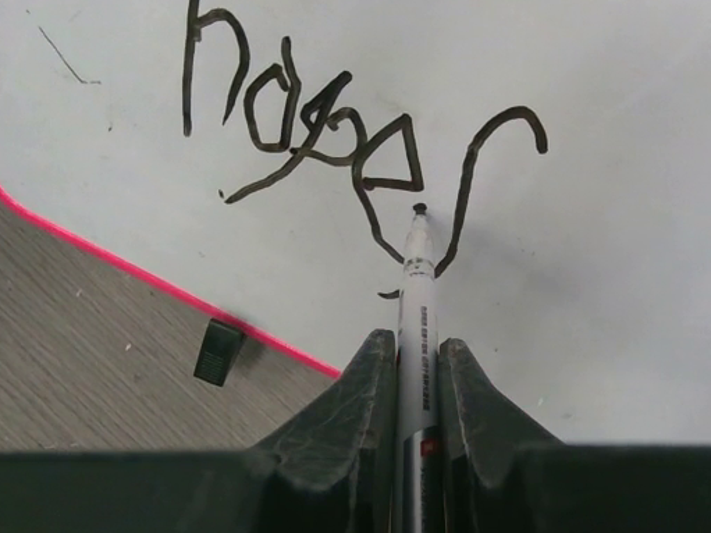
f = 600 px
Q: What's the length of the vector from the spot at (35,102) to the spot at (3,134), in millimeters? Roughly is fine.
A: 28 millimeters.
Q: Say the depth of the spot at (593,306). Answer in millimeters. Roughly is fine.
A: 177 millimeters.
Q: how much farther is the spot at (60,311) compared to the spot at (3,134)
Answer in millimeters. Roughly is fine.
A: 42 millimeters.
Q: How far apart are the spot at (593,306) and the spot at (60,311) in real space, point to point, in millimeters? Roughly is fine.
A: 237 millimeters.
Q: Estimate the distance between the camera and the spot at (707,109). Answer in millimeters. Roughly is fine.
A: 132 millimeters.
Q: Do you think the spot at (413,127) or the spot at (35,102) is closer to the camera?
A: The spot at (413,127).
Q: Compute the depth of the spot at (529,507) in camera coordinates. Answer in millimeters. Roughly is fine.
A: 37 millimeters.
